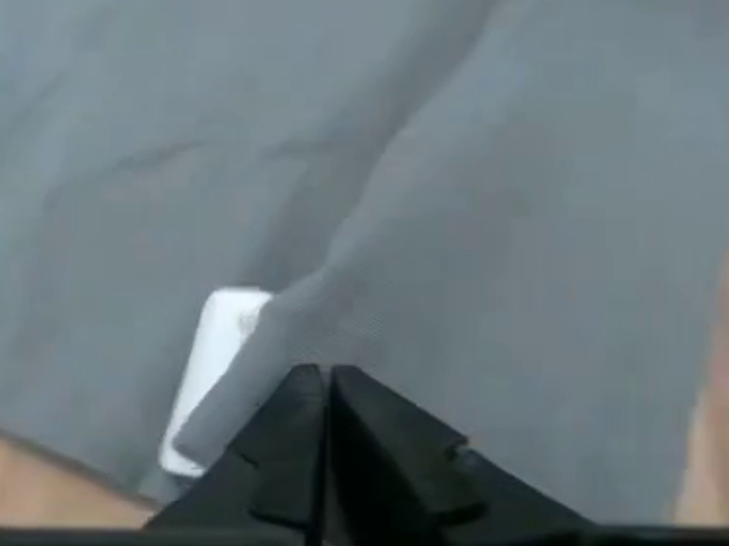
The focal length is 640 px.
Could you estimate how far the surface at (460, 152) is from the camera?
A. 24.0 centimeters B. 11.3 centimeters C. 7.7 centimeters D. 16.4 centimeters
D
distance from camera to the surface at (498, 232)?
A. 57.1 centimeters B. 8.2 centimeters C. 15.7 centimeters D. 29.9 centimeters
C
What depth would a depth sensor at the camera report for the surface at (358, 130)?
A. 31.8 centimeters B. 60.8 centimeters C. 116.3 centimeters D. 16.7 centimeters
D
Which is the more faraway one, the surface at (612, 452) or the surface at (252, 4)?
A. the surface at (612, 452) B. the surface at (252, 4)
B
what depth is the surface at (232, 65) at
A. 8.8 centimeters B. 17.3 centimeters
B
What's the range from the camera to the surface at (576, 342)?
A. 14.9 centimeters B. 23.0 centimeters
A
